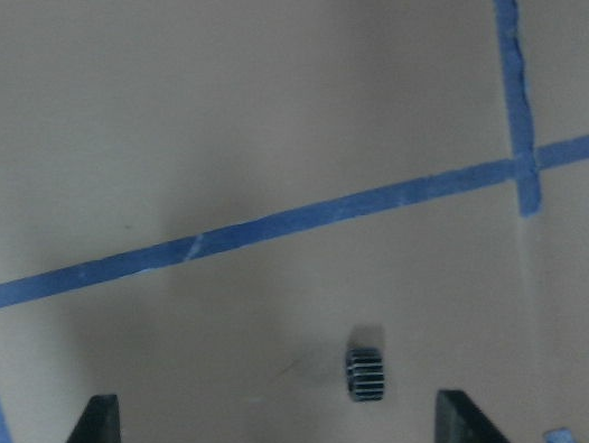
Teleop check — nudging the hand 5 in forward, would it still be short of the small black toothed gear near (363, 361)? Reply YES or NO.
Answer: NO
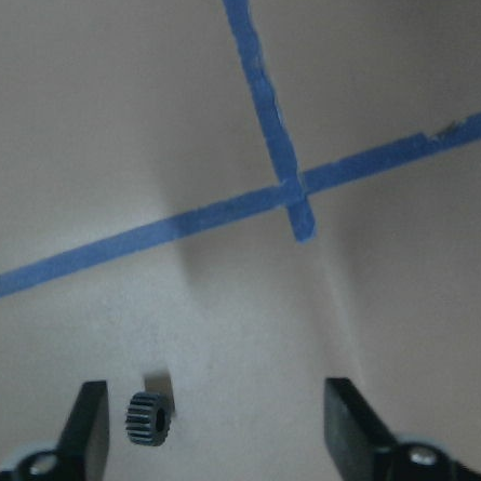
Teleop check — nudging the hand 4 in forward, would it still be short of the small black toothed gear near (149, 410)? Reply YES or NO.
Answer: NO
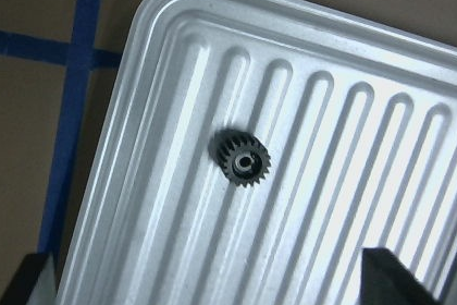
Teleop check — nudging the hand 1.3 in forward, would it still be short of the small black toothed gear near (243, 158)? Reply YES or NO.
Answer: YES
